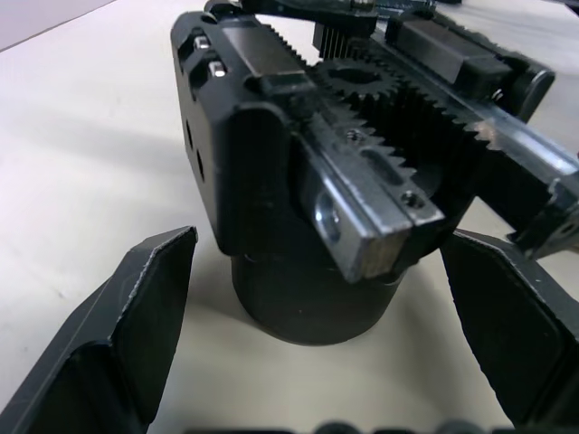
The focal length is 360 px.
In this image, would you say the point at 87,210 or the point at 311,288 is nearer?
the point at 311,288

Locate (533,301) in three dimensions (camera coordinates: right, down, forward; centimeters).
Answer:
(4.3, 1.5, 6.2)

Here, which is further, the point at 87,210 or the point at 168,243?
the point at 87,210

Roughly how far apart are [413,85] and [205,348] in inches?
2.97

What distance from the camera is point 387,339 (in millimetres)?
95

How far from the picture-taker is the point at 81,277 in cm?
10.0

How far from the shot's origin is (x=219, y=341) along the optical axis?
0.297ft

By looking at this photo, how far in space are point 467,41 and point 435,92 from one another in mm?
15

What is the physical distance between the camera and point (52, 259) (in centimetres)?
10.4

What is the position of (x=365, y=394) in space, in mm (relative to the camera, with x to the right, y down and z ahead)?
(18, 42, 84)

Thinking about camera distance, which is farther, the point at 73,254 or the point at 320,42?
the point at 73,254

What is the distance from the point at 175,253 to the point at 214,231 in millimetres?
22

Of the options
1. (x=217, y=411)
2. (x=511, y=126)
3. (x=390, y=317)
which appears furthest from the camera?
(x=390, y=317)

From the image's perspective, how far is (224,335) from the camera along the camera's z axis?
9.2 centimetres

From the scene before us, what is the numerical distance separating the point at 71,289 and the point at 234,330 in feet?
0.154

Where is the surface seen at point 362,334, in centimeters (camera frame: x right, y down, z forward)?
(1.9, 3.2, 9.5)

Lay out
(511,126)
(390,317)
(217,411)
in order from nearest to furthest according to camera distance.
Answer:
(511,126) < (217,411) < (390,317)

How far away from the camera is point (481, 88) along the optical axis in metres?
0.060

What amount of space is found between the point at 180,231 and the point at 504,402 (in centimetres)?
7.8

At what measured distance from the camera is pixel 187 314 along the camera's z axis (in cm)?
9.5

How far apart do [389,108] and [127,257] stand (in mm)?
58

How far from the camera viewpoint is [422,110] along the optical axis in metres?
0.061

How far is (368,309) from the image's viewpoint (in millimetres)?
85
